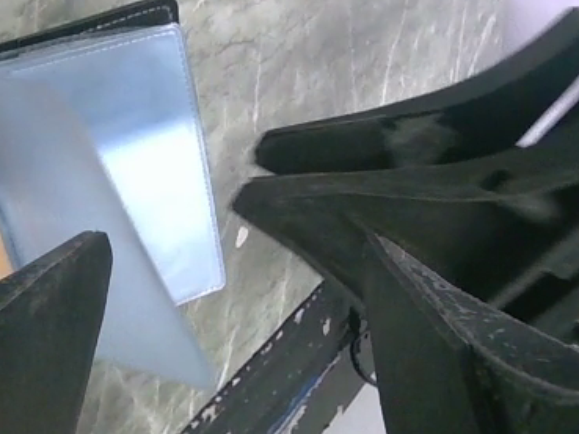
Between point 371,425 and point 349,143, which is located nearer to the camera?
point 349,143

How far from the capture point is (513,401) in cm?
7.1

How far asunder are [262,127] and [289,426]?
0.618 ft

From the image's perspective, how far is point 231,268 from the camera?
29.2cm

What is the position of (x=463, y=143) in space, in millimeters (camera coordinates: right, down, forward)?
(60, -26, 214)

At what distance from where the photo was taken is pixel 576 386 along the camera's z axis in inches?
2.79

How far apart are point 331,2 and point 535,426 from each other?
0.918 feet

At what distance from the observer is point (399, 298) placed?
4.89 inches

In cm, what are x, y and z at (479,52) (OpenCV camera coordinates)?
(16.9, -14.7, 54.6)

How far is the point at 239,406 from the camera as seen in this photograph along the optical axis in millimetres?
328

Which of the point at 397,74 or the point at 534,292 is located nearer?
the point at 534,292

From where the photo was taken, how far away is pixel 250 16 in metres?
0.26

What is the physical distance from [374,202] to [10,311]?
4.35 inches

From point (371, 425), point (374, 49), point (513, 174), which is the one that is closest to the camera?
point (513, 174)

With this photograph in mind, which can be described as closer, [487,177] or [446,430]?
[446,430]

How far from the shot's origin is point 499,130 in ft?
0.69

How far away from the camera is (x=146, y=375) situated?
0.26m

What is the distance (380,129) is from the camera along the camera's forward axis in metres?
0.21

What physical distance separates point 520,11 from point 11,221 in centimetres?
60.3

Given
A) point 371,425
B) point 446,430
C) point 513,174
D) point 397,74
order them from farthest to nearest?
point 371,425 > point 397,74 > point 513,174 > point 446,430

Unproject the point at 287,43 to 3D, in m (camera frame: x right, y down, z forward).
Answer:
(-0.001, -0.082, 0.287)

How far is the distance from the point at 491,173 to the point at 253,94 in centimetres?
13.3

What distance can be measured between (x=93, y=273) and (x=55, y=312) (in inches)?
0.91
